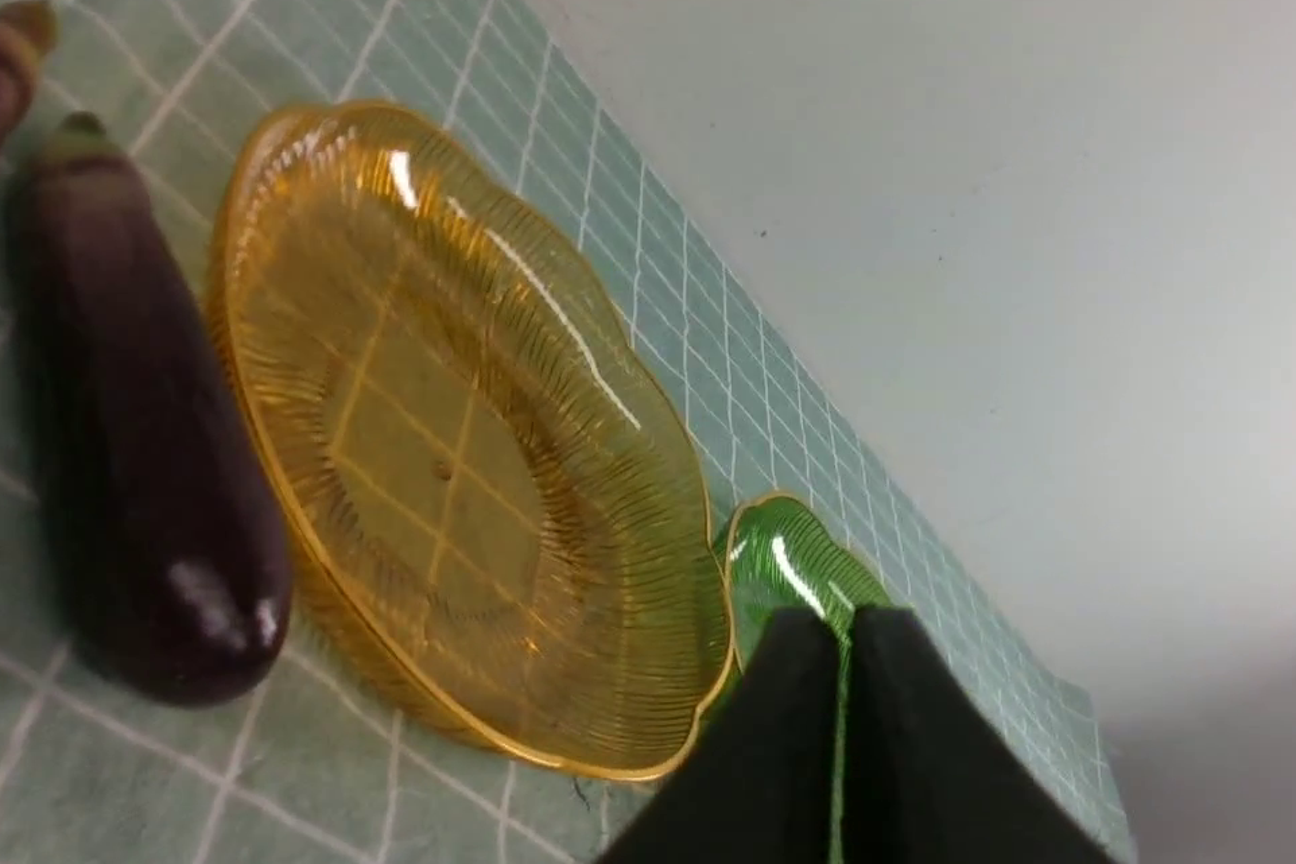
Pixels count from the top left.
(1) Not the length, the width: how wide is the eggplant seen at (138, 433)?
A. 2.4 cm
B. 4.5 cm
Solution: B. 4.5 cm
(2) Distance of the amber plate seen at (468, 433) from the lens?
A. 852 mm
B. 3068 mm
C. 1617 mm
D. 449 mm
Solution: D. 449 mm
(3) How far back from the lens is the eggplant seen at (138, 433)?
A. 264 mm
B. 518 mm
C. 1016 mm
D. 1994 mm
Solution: A. 264 mm
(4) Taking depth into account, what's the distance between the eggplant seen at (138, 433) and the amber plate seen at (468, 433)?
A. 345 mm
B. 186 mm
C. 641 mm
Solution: B. 186 mm
